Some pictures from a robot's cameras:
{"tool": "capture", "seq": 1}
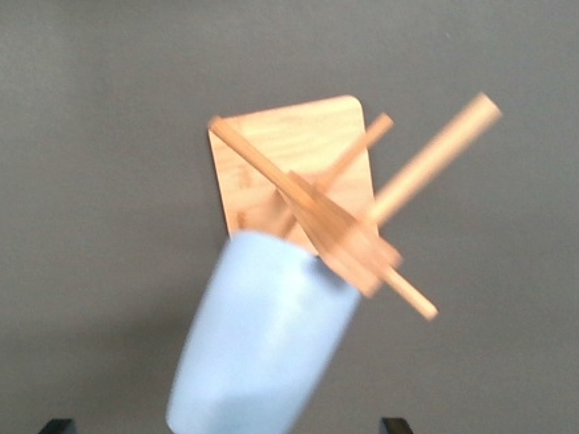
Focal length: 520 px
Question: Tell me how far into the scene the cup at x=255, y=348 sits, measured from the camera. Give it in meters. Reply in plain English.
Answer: Approximately 0.241m.

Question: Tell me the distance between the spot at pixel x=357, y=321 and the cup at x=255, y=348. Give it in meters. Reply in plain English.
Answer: I'd say 0.372m.

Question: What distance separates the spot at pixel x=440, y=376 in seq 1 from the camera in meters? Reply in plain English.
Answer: The depth is 0.616m.

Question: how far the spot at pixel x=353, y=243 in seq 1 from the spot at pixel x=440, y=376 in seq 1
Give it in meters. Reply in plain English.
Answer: approx 0.454m

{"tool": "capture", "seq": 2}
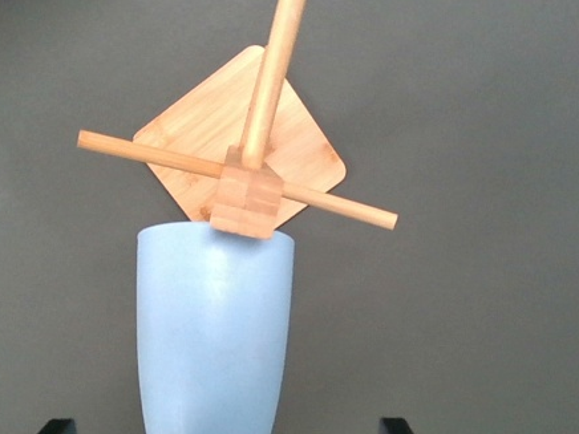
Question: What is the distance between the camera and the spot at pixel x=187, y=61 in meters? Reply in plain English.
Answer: 0.513m, roughly.

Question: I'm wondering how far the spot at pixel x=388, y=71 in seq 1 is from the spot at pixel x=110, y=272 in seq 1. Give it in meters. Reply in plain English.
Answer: Estimated: 0.370m.

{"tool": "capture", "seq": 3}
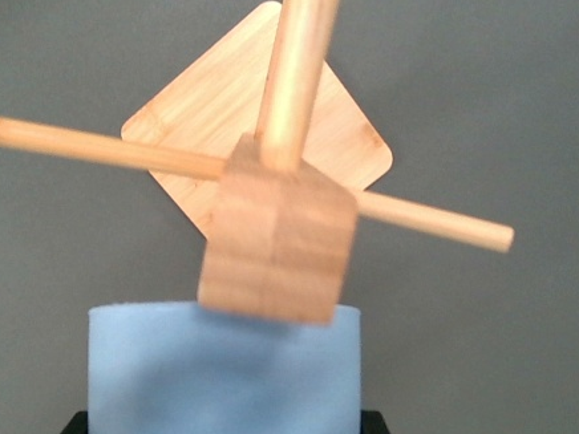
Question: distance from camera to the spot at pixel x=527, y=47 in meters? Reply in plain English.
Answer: The depth is 0.430m.

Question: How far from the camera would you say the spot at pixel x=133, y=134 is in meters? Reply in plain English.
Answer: About 0.404m.

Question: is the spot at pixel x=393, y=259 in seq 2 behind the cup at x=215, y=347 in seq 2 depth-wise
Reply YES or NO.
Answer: YES

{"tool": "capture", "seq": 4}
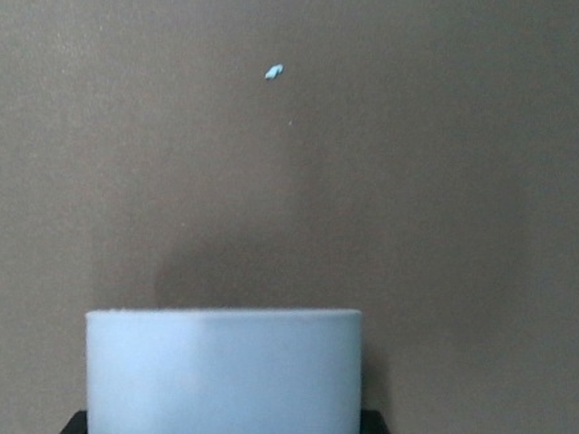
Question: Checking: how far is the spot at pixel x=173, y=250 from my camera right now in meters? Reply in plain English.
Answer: The spot at pixel x=173, y=250 sits about 0.184m away.

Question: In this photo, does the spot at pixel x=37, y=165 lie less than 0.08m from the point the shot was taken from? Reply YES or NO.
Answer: NO

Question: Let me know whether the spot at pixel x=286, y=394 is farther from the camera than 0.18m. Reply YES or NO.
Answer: NO

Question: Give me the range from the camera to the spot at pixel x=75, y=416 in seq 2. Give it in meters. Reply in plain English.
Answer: That's 0.554m.

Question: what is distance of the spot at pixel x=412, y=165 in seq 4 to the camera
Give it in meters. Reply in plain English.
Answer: It's roughly 0.197m from the lens.

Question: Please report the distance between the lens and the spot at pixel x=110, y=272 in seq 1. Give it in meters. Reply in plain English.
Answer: 0.558m or so.

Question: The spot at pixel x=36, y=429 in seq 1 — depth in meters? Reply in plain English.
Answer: 0.575m from the camera.

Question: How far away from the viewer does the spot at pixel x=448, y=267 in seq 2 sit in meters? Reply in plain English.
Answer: Roughly 0.576m from the viewpoint.

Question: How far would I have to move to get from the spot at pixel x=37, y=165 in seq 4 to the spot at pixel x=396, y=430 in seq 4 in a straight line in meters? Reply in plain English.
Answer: Around 0.162m.

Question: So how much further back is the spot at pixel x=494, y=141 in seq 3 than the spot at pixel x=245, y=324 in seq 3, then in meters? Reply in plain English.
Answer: Approximately 0.334m.

